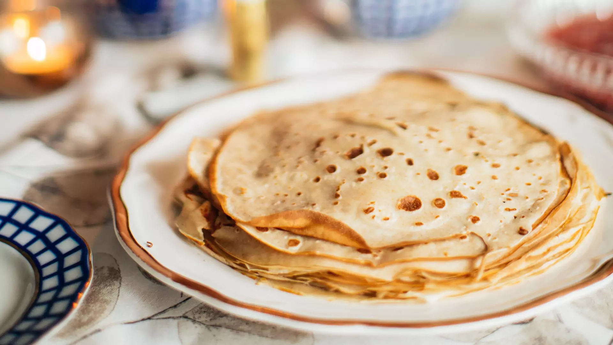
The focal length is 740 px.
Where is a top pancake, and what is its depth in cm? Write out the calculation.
Position in the image: (392, 169)
Opposite edges: (211, 167), (564, 169)
Apparent size = sqrt((564 - 211)**2 + (169 - 167)**2) = 353 px
Actual size ~ 20.0 cm
Distance from the camera = focal length * actual size / apparent size = 740 * 20.0 / 353 = 41.9 cm
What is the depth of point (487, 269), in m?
0.36
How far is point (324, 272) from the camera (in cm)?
36.2
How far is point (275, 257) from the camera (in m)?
0.37
